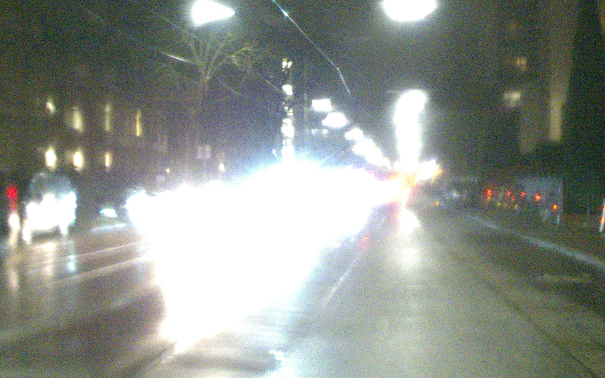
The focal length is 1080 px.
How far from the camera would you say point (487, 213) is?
5906 centimetres

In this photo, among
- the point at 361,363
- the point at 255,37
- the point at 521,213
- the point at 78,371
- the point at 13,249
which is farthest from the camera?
the point at 255,37

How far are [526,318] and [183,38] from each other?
36518mm

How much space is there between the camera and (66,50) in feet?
121

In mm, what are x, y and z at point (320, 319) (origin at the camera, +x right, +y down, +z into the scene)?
(230, 1493, 12060)

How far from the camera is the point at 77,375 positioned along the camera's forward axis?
8493 millimetres

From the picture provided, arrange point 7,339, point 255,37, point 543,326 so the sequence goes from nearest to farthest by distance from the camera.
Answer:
point 7,339, point 543,326, point 255,37

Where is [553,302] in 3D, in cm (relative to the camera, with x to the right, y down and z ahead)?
(337, 155, 1434)

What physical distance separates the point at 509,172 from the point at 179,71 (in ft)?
67.6

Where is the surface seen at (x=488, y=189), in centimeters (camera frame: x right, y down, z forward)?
(1024, 22, 5883)

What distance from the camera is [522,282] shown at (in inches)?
677

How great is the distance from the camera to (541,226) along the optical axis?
3858 centimetres

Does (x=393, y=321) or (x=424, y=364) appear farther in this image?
(x=393, y=321)

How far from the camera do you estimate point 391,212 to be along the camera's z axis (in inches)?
2211

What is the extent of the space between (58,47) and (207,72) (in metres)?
18.0

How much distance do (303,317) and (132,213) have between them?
1169 inches

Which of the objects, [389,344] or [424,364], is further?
[389,344]

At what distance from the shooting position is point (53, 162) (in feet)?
205

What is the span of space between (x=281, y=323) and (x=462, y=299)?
381 cm

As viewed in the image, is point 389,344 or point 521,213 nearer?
point 389,344

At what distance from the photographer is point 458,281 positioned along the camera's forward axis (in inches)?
667

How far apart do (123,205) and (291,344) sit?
31.5 metres

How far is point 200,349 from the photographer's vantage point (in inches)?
387
